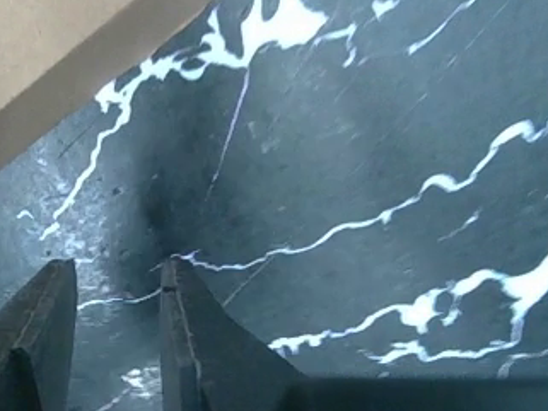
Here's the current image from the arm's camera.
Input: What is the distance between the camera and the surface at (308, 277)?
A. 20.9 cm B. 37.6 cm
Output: A.
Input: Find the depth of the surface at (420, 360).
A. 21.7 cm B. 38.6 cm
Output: A.
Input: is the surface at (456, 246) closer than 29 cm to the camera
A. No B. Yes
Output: B.
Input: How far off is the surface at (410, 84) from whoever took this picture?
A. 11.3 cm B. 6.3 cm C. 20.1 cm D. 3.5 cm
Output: C.
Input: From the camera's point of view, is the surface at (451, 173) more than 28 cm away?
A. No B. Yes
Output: A.
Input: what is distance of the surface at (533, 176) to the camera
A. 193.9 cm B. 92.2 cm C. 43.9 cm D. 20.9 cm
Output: D.
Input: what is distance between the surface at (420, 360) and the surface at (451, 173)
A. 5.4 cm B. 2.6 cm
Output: A.
